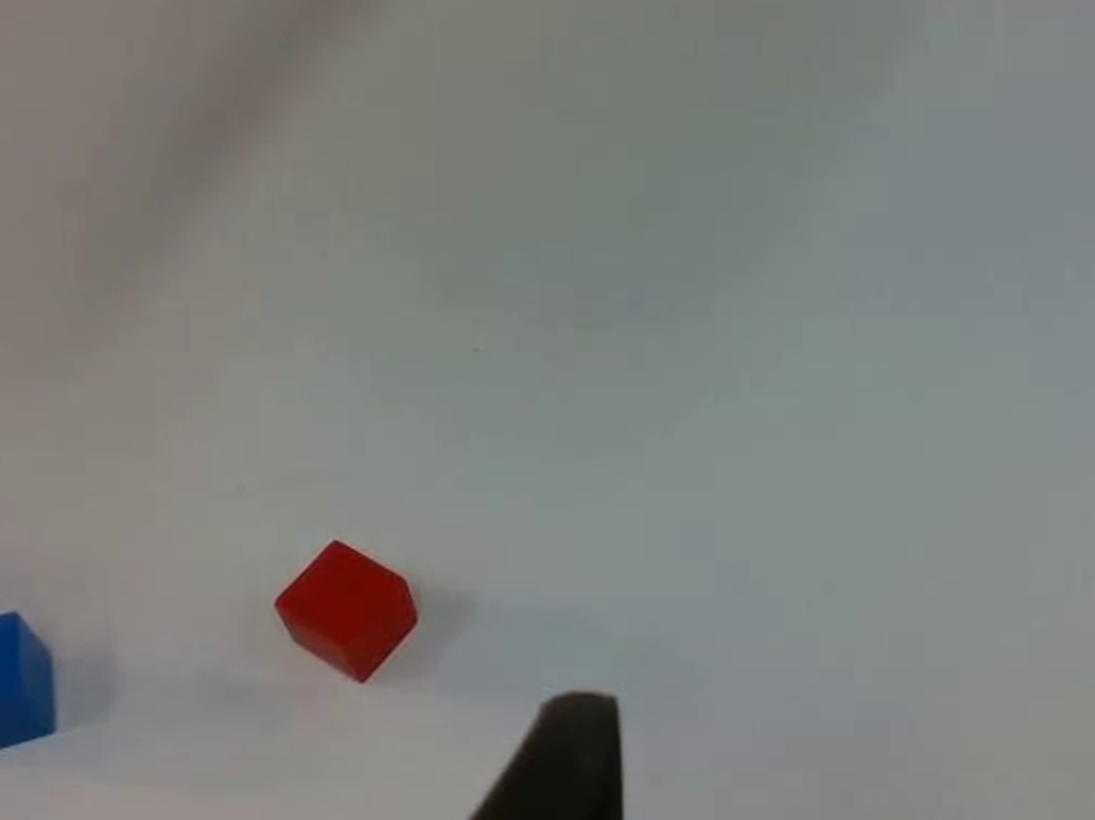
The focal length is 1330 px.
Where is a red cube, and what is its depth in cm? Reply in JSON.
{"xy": [346, 608], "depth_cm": 41.4}
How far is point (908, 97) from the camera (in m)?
0.62
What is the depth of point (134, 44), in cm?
65.5
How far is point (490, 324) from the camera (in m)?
0.53
